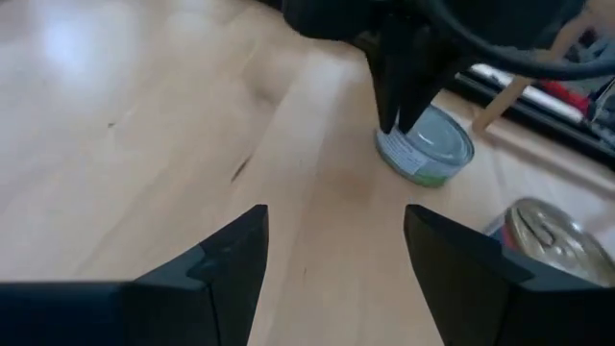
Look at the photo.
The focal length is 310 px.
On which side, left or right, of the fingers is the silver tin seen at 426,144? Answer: Right
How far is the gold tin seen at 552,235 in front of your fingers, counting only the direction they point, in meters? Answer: About 0.093 m
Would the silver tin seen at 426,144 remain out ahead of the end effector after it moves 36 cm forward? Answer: No
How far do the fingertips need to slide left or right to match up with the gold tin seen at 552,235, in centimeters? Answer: Right: 16.2 cm
